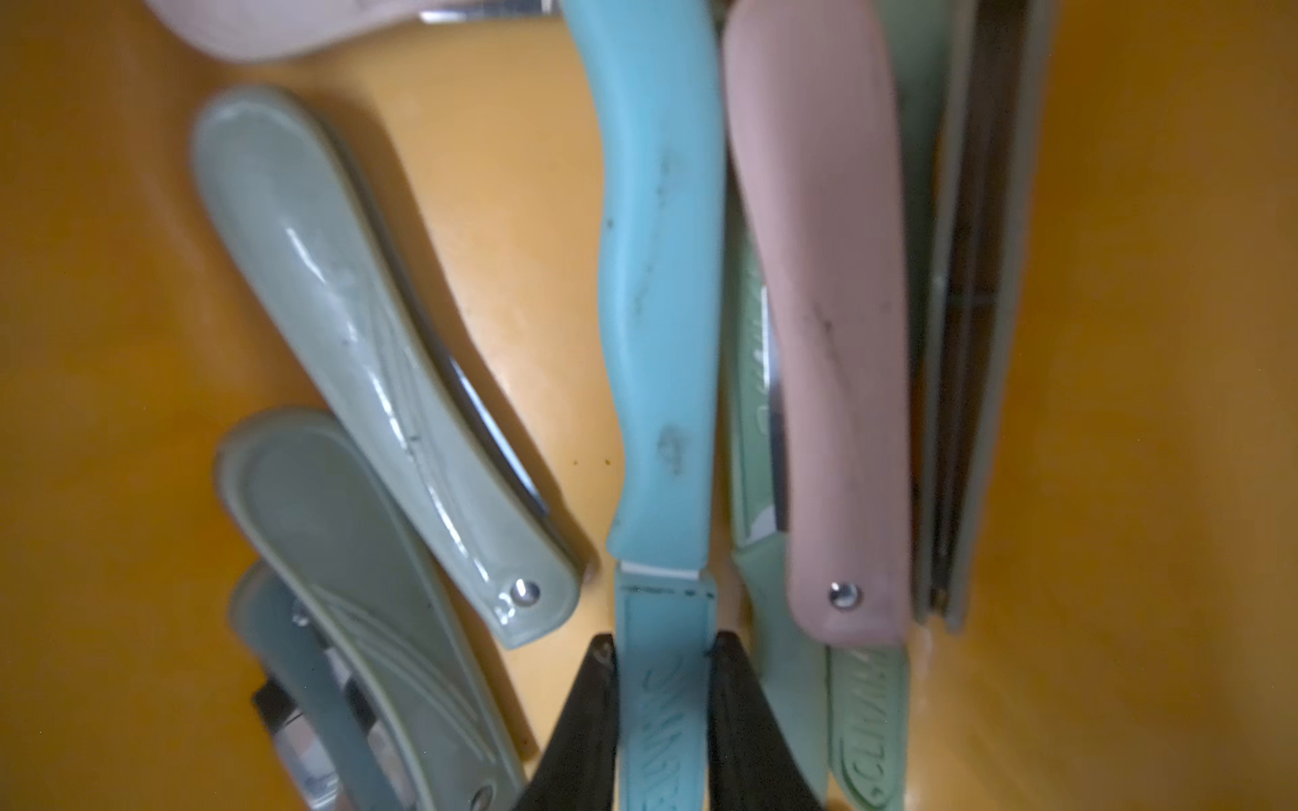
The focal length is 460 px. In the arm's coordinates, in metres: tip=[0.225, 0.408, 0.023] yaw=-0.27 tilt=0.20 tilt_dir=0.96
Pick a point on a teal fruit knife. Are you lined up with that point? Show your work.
Teal fruit knife: at (299, 229)
Going straight down, the gripper lands at: (653, 663)
Offset right in the picture ≈ -0.053 m
Offset up in the picture ≈ 0.080 m
Picture right, in the arm's axes = (cos(yaw), sin(yaw)) = (cos(-0.27), sin(-0.27)) = (0.964, -0.267)
Picture up, in the arm's axes = (-sin(yaw), cos(yaw)) = (0.267, 0.964)
Move = offset right × picture right + offset up × picture up = -0.053 × (0.964, -0.267) + 0.080 × (0.267, 0.964) = (-0.030, 0.091) m
New position = tip + move = (0.225, 0.408) + (-0.030, 0.091) = (0.195, 0.499) m
Distance to move = √((-0.030)² + 0.091²) = 0.096 m
Lined up (within 0.02 m)? 0.096 ≥ 0.02, so no
